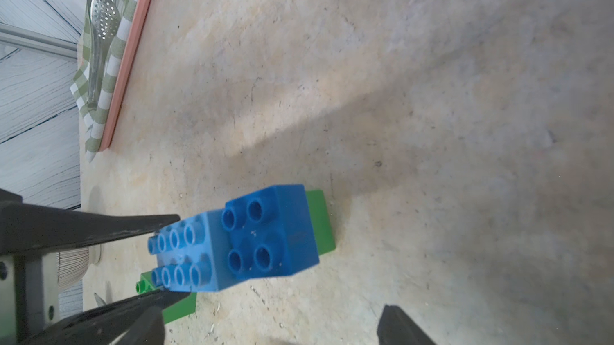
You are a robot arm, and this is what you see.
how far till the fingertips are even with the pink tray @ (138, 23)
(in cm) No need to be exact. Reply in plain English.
Roughly 31 cm.

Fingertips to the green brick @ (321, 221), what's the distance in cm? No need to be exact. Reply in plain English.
6 cm in a straight line.

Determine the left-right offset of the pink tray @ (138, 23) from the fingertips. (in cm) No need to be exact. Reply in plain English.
For the pink tray @ (138, 23): 17 cm to the left.

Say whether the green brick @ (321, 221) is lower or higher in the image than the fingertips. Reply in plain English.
In the image, the green brick @ (321, 221) appears higher than the fingertips.

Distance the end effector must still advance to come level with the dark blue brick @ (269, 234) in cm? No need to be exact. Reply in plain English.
Estimated 2 cm.

